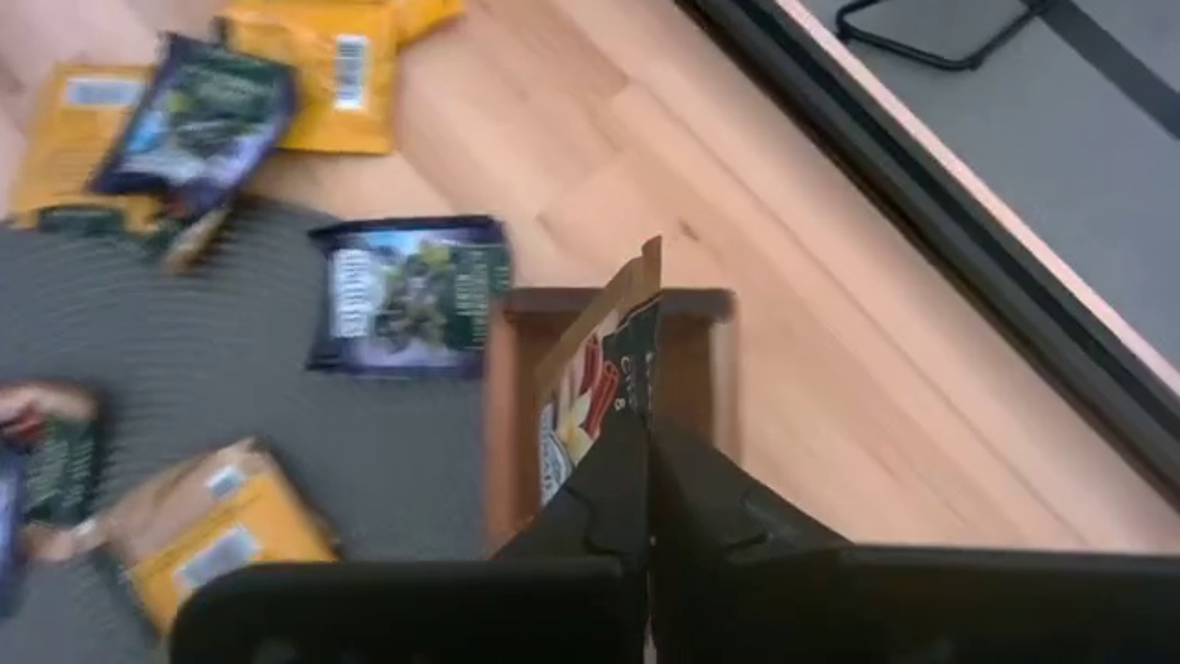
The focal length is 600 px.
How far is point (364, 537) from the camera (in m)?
0.227
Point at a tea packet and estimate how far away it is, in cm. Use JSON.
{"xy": [596, 371], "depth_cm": 12.4}
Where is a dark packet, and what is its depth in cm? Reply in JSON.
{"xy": [419, 270], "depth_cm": 22.7}
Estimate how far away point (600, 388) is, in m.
0.122
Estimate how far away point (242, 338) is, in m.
0.240
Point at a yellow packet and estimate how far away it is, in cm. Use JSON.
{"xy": [93, 91], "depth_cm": 25.0}
